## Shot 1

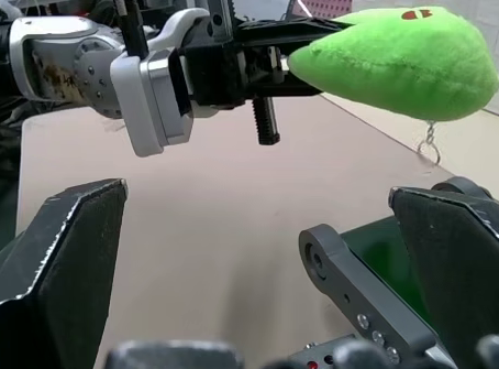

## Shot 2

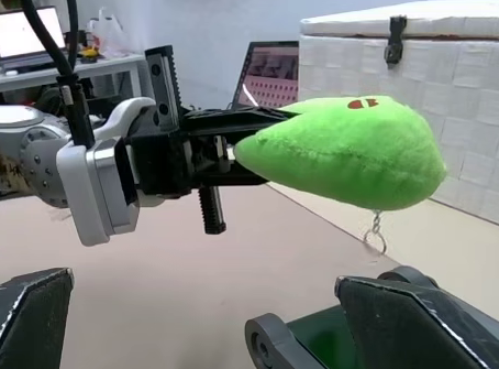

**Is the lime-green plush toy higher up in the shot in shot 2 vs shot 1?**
No.

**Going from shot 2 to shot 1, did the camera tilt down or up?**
Down.

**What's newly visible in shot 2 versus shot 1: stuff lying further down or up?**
Up.

